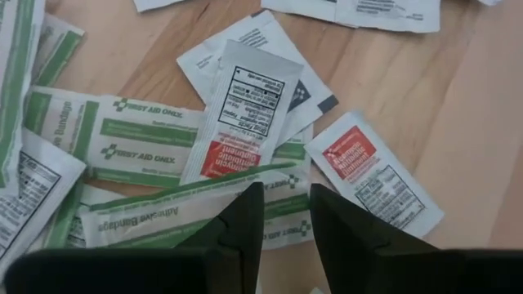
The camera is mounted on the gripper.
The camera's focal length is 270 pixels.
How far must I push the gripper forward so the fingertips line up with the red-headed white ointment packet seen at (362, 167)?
11mm
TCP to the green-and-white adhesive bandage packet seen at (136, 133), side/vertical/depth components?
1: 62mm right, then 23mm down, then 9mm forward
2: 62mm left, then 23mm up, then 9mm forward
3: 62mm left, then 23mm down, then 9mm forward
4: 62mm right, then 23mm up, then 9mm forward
2
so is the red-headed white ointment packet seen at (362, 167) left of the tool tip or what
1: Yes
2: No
2
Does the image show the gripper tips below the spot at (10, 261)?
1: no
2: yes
1
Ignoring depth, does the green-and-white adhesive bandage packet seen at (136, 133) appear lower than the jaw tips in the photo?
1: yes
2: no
2
